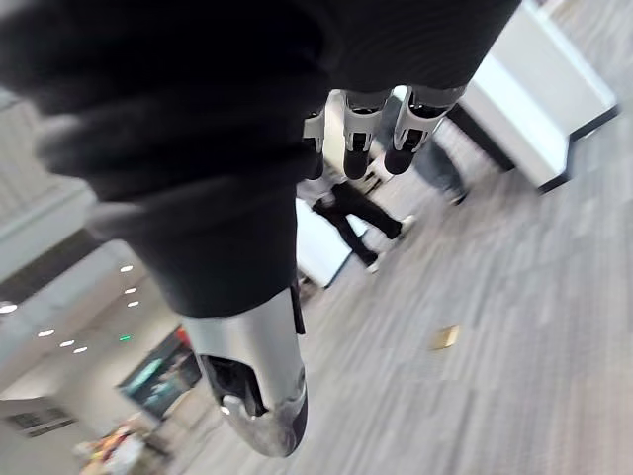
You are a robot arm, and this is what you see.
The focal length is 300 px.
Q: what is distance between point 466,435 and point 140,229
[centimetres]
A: 106.2
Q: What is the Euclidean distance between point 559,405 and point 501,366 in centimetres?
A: 20.7
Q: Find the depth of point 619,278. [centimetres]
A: 78.8
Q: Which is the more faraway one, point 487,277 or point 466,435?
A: point 487,277
